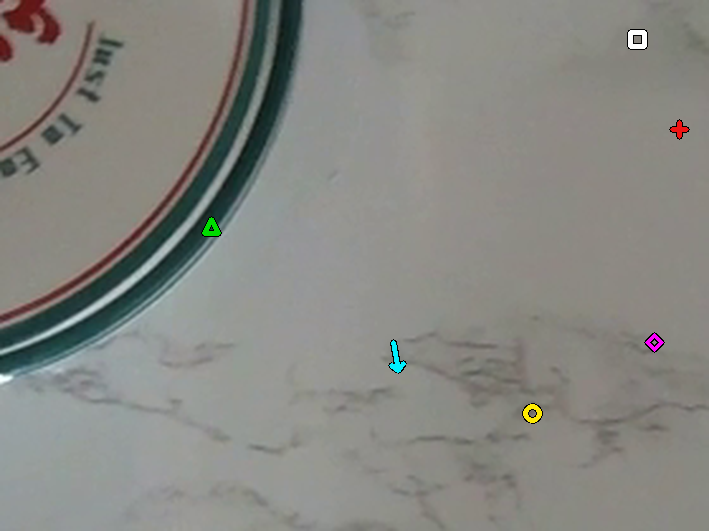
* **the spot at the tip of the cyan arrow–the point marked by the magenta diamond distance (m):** 0.071
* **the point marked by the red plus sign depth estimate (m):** 0.267
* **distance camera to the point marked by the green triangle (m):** 0.241
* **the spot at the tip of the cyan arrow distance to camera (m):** 0.269
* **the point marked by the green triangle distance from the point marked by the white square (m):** 0.126
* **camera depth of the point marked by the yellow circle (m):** 0.266
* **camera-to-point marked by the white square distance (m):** 0.269
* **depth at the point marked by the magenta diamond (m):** 0.264
